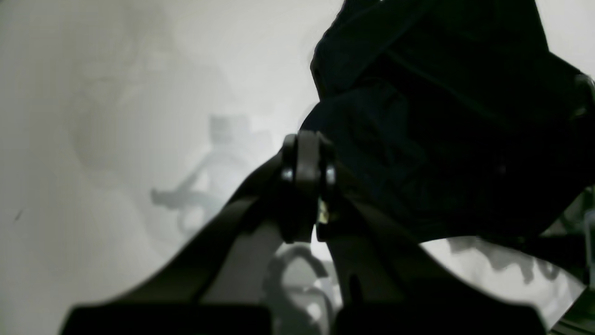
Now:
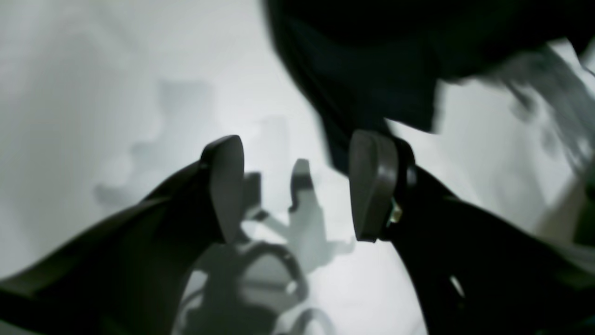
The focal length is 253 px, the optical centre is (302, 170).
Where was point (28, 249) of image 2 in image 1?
[177, 216]
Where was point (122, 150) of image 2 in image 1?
[252, 153]
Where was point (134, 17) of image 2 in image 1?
[275, 64]
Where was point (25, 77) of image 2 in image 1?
[199, 97]
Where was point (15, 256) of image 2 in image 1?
[168, 220]
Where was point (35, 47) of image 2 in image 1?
[209, 79]
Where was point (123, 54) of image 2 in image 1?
[264, 87]
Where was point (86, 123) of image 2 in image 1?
[232, 132]
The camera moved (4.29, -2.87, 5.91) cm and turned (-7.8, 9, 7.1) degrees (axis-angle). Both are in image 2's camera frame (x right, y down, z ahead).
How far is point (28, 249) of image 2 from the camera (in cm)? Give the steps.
Match in image 1: (177, 216)
Lens distortion: too large to triangulate
Depth by eye ≈ 18.9 cm
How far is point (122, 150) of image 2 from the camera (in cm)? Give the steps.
Match in image 1: (252, 153)
Lens distortion: small
Without the rotation = (252, 153) rotated by (7.8, -9, -7.1) degrees = (204, 126)
Disparity in x = 204 − 122 = 82 px
Pixels from centre = 204 − 302 = -98 px
Depth = (focal length × move right − pixels from centre × move ahead) / disparity = (253 × 4.29 − (-98) × 5.91) / 82 = (1085.37 − (-579.18)) / 82 = 1664.55 / 82 = 20.3 cm
